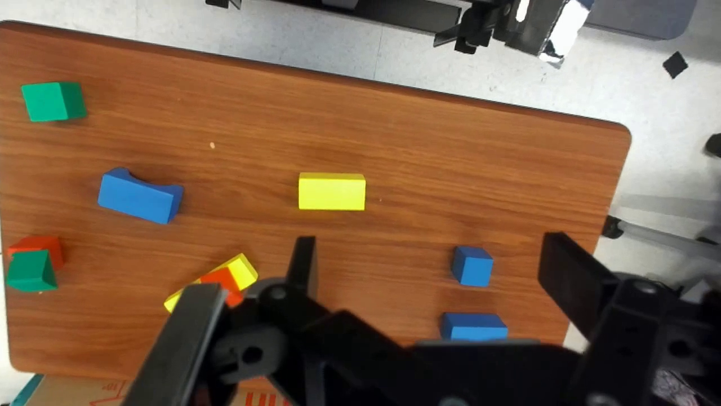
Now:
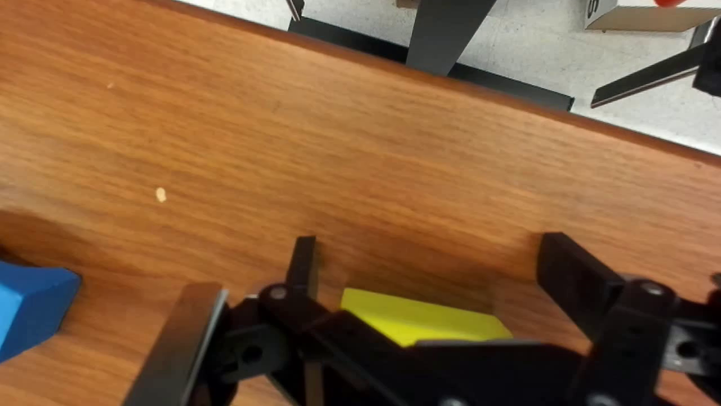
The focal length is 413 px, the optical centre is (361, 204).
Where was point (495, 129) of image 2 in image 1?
[351, 99]
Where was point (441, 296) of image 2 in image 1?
[340, 170]
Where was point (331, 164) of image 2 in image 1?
[285, 122]
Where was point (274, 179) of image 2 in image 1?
[261, 131]
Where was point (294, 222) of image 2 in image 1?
[274, 149]
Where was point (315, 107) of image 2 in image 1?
[274, 98]
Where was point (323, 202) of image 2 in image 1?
[285, 138]
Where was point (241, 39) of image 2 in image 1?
[236, 72]
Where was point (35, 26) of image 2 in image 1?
[136, 76]
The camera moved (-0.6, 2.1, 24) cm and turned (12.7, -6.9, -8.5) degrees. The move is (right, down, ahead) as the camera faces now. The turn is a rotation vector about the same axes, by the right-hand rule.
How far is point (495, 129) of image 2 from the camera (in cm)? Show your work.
Same point in image 1: (351, 99)
Lens distortion: small
Corrected for the turn = (351, 99) rotated by (-12.7, 6.9, 8.5) degrees = (409, 195)
Parallax in x = 409 - 495 = -86 px
Pixels from centre = 409 - 361 = 48 px
Depth = (focal length * move right - pixels from centre * move ahead) / parallax = (413 * (-0.6) - 48 * 24) / (-86) = (-247.8 - 1152) / (-86) = -1399.8 / (-86) = 16.3 cm
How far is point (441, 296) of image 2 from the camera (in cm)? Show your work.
Same point in image 1: (340, 170)
Lens distortion: small
Corrected for the turn = (340, 170) rotated by (-12.7, 6.9, 8.5) degrees = (388, 263)
Parallax in x = 388 - 441 = -53 px
Pixels from centre = 388 - 361 = 27 px
Depth = (focal length * move right - pixels from centre * move ahead) / parallax = (413 * (-0.6) - 27 * 24) / (-53) = (-247.8 - 648) / (-53) = -895.8 / (-53) = 16.9 cm
